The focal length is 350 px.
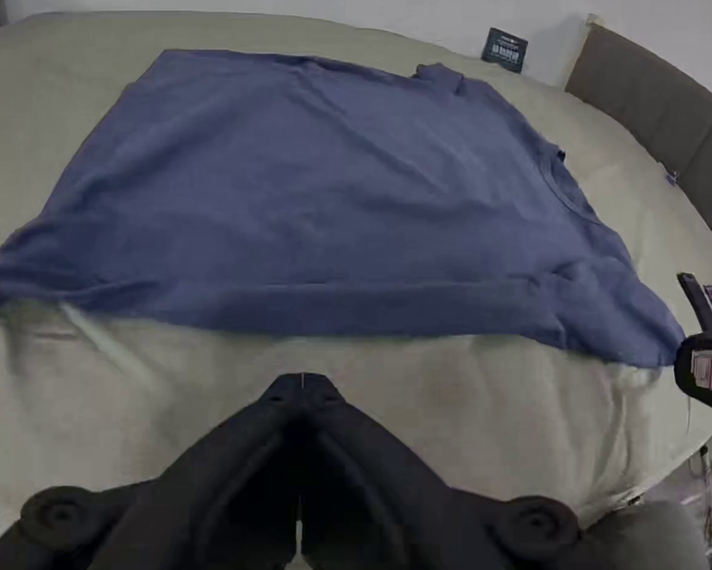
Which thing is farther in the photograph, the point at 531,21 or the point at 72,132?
the point at 531,21

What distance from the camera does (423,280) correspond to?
0.247 m

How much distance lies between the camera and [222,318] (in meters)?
0.194

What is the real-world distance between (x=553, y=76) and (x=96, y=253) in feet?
5.036

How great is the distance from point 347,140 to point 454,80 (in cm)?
33.3

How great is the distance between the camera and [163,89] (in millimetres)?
321

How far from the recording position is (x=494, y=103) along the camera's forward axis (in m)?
0.517

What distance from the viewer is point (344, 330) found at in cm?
21.3

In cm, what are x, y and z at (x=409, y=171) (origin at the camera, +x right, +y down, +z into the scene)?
(5.6, -11.2, 33.1)

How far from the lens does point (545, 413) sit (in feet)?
0.718

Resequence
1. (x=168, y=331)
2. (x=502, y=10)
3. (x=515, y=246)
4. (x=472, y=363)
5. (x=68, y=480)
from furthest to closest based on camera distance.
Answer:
(x=502, y=10) → (x=515, y=246) → (x=472, y=363) → (x=168, y=331) → (x=68, y=480)

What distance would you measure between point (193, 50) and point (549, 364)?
61.3cm

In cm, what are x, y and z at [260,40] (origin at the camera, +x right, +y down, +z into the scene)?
(-17.8, -48.0, 54.3)

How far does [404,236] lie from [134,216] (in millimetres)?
210

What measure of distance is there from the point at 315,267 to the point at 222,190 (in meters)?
0.103

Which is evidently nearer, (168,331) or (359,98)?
(168,331)

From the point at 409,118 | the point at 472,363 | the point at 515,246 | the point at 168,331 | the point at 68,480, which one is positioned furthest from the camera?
the point at 409,118

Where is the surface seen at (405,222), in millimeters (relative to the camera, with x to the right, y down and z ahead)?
(42, -51, 284)

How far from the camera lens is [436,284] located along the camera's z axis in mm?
243

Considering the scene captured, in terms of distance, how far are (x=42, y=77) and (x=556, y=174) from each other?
0.789 m

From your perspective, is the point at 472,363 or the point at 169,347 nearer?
the point at 169,347

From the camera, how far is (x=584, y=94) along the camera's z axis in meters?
0.930

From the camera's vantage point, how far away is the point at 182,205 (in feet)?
0.759
